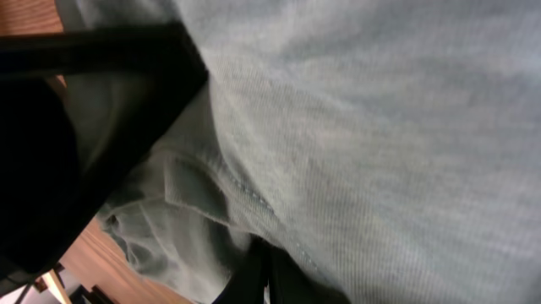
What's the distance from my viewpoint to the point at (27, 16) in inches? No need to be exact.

8in.

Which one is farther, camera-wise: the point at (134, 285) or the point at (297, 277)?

The point at (134, 285).

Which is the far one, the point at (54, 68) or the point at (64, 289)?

The point at (64, 289).

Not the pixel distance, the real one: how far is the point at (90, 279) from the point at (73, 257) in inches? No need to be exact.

2in.

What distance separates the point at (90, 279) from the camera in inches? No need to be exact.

17in.

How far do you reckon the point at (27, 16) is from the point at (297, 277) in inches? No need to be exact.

10in.

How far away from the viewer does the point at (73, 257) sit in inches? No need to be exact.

17in.

